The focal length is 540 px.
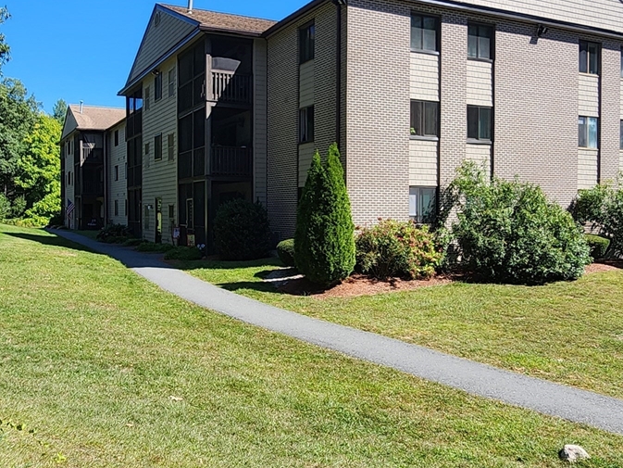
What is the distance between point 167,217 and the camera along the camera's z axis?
84.9 feet

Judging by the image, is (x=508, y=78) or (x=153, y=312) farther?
(x=508, y=78)

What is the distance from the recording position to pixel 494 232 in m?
14.8

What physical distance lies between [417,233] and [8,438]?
41.0ft

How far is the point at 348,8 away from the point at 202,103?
295 inches

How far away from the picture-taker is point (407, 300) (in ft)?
40.5

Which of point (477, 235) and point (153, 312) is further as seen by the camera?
point (477, 235)

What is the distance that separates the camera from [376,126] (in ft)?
55.6

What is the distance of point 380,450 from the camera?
15.9 ft

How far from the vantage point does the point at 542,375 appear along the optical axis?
24.7 ft

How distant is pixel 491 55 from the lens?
756 inches

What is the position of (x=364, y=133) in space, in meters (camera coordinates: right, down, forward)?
(1.60, -3.09, 16.75)

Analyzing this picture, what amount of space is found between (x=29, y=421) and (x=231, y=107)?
57.1 feet

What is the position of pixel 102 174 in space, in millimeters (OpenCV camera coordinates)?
(-16898, -4796, 42588)

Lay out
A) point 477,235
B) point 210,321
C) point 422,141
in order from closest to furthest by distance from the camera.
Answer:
point 210,321 < point 477,235 < point 422,141

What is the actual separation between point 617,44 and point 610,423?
20821 mm

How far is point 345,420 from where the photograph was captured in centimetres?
551

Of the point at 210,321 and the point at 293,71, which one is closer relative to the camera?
the point at 210,321

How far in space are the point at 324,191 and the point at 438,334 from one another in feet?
17.1

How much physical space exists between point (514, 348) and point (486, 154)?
1164cm

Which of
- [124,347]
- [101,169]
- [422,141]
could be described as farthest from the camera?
[101,169]

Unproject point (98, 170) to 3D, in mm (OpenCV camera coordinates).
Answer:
(-17747, -5258, 43918)

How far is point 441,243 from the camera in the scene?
16.4 meters
